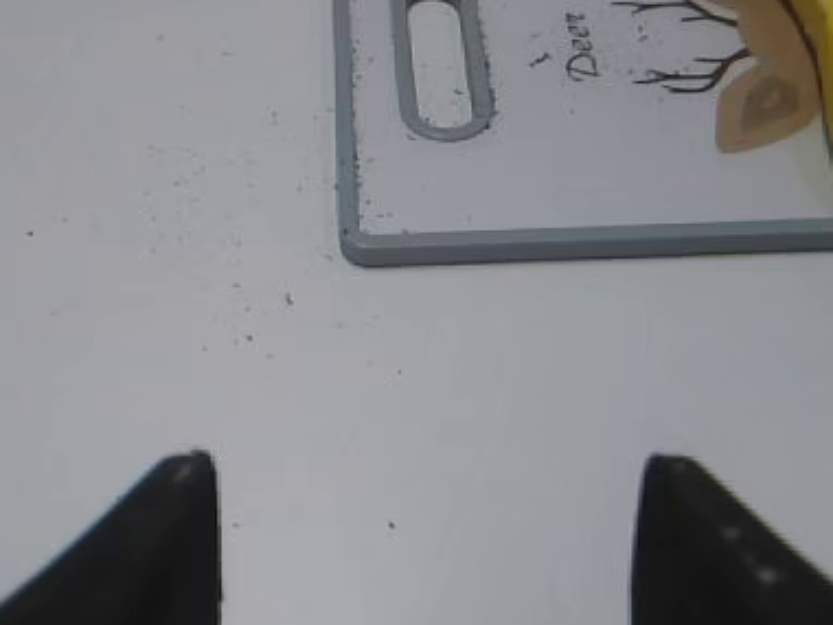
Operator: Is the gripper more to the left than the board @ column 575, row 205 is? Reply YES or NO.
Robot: YES.
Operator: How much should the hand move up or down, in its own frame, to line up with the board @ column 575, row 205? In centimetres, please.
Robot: 6.3 cm down.
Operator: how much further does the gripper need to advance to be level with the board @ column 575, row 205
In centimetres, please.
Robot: 31.4 cm forward.
